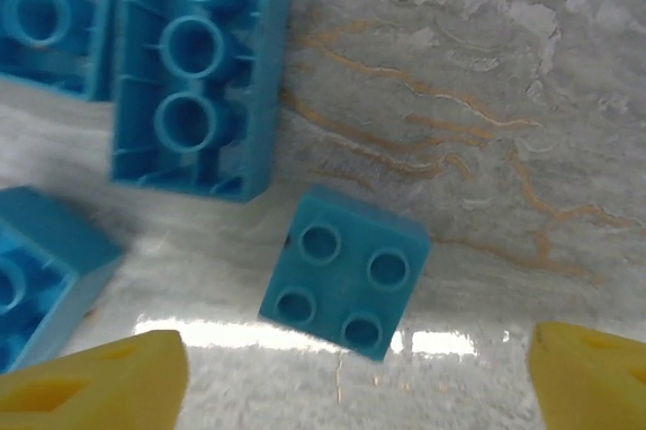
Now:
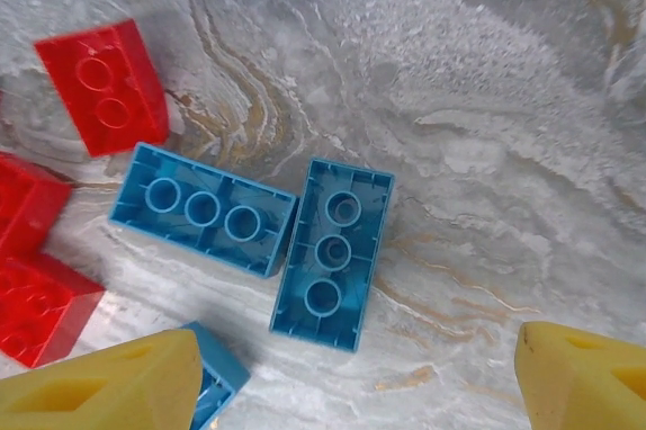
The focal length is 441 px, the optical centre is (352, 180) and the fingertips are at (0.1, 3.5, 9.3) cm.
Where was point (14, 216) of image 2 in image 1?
out of view
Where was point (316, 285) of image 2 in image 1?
[177, 105]
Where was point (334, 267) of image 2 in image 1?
[197, 71]
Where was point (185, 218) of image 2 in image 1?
out of view
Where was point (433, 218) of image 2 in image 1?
out of view
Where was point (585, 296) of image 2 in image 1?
[609, 94]
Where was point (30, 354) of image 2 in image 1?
out of view
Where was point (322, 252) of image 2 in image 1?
[175, 49]
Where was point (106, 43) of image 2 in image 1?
out of view
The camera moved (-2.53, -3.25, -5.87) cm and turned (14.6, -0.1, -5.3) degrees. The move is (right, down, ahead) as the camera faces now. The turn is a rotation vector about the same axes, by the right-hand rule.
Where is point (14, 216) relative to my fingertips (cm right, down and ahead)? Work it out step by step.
Same point in image 1: out of view, so can't triangulate
Depth by eye ≈ 16.6 cm
Right of the camera ≈ -12.9 cm
Down from the camera ≈ 1.4 cm
From the fingertips = (right, down, depth) − fingertips = (-12.9, 1.4, 16.6) − (0.1, 3.5, 9.3) = (-13.0, -2.1, 7.3) cm
If I closed now, would that point be between the fingertips? no
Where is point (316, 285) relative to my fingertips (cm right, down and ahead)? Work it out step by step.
Same point in image 1: (177, 105)
Lens distortion: small
With the camera's turn undone = (177, 105) rotated by (-14.6, 0.1, 5.3) degrees = (183, 202)
Disparity in x = 183 − 316 = -133 px
Pixels from centre = 183 − 352 = -169 px
Depth = (focal length × move right − pixels from centre × move ahead) ÷ disparity = (441 × (-2.53) − (-169) × (-5.87)) ÷ (-133) = (-1115.73 − 992.03) ÷ (-133) = -2107.76 ÷ (-133) = 15.8 cm
Right of the camera = (x − centre x) × depth ÷ focal length = (316 − 352) × 15.8 ÷ 441 = -1.3 cm
Down from the camera = (y − centre y) × depth ÷ focal length = (285 − 180) × 15.8 ÷ 441 = 3.8 cm
From the fingertips = (right, down, depth) − fingertips = (-1.3, 3.8, 15.8) − (0.1, 3.5, 9.3) = (-1.4, 0.3, 6.5) cm
If I closed now, would that point be between the fingertips? no
